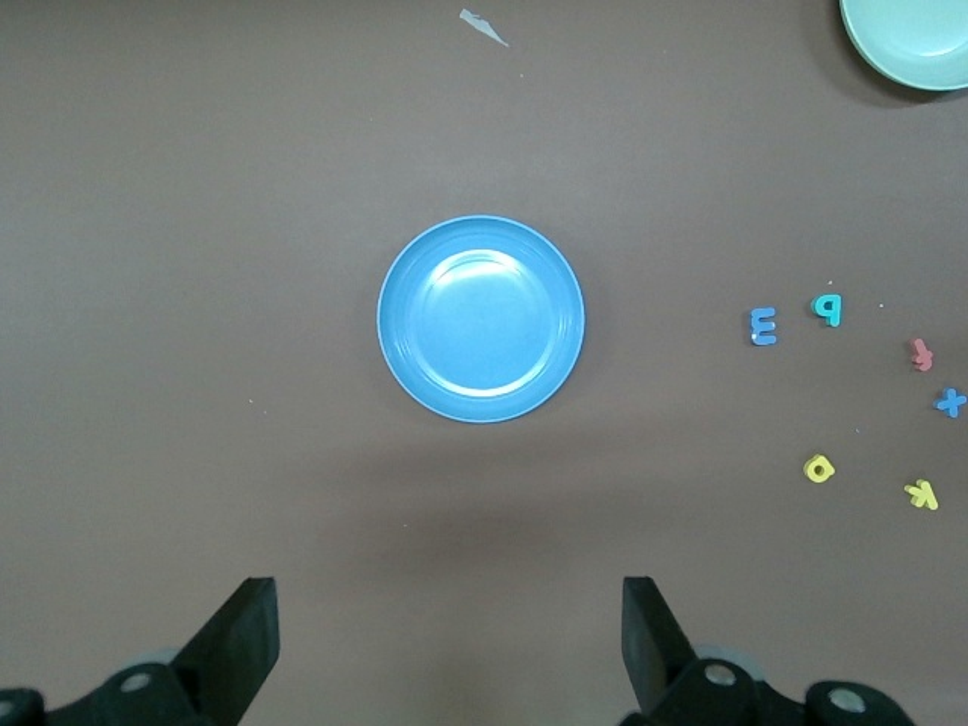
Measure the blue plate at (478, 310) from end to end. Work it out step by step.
True size: about 19.6 cm
Opposite edges: (377, 319), (583, 319)
Apparent size = 583 - 377 = 206 px
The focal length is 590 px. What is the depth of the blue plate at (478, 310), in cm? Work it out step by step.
Distance from the camera = focal length * true size / apparent size = 590 * 19.6 / 206 = 56.1 cm
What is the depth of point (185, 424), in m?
0.595
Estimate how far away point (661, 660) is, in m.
0.115
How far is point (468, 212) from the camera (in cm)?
57.2
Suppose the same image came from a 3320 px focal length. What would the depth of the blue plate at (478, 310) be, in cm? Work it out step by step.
Distance from the camera = focal length * true size / apparent size = 3320 * 19.6 / 206 = 315.9 cm
